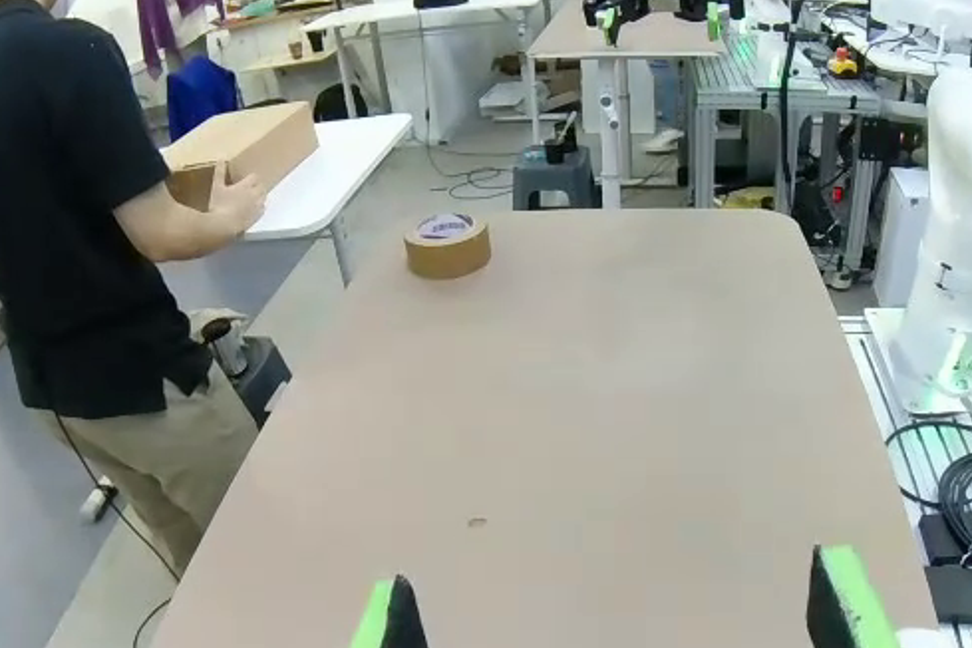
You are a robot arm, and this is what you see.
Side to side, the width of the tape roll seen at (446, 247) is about 10.6 cm.
